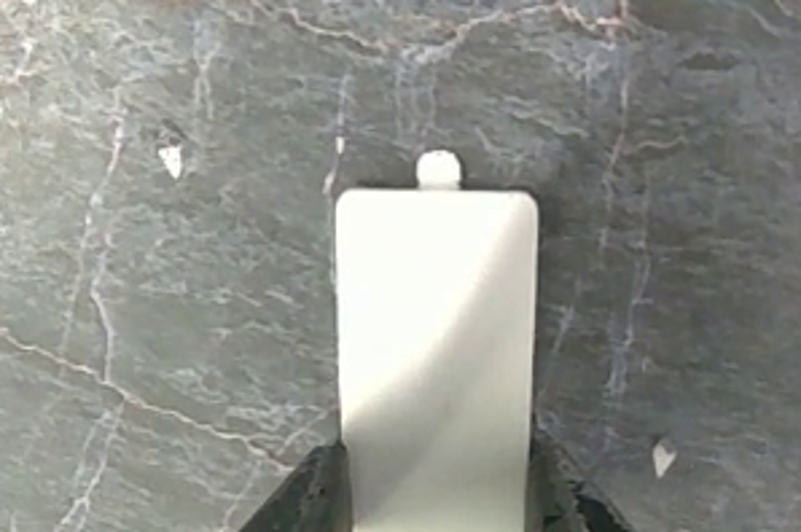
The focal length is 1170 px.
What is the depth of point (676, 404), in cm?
14.8
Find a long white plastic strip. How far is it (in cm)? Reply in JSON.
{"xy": [436, 240], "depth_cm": 13.9}
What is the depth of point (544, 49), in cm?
13.2
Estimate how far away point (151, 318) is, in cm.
14.7
